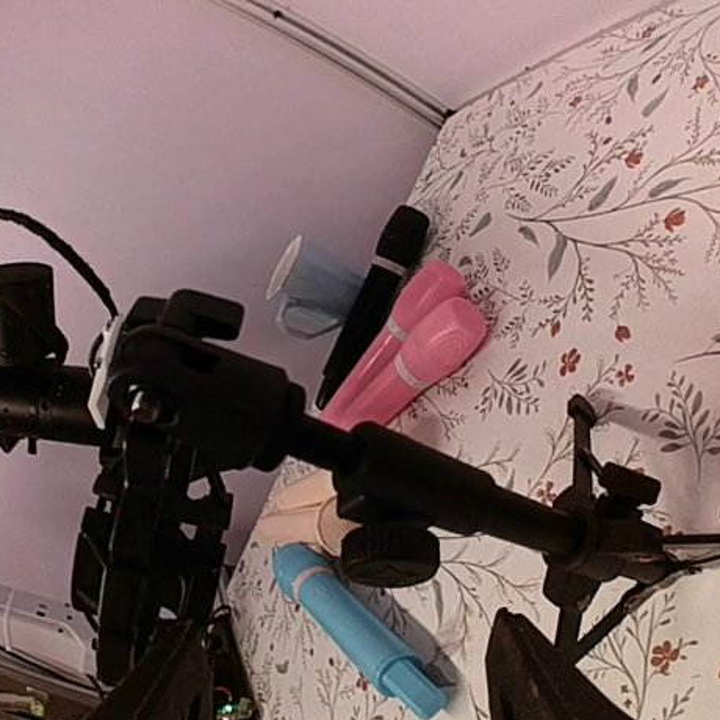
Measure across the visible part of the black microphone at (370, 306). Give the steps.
Actual span ≈ 23.2 cm
Edge pixels: (320, 407), (418, 211)
Span in the image = √((418 - 320)² + (407 - 211)²) = 219 px
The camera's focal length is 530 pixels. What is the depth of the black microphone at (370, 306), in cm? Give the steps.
Distance = focal length × actual span / span in the image = 530 × 23.2 / 219 = 56.1 cm
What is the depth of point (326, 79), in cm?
68.2
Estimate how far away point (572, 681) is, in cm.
6.6
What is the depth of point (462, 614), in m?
0.28
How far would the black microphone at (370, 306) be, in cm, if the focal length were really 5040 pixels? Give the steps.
Distance = focal length × actual span / span in the image = 5040 × 23.2 / 219 = 533.9 cm
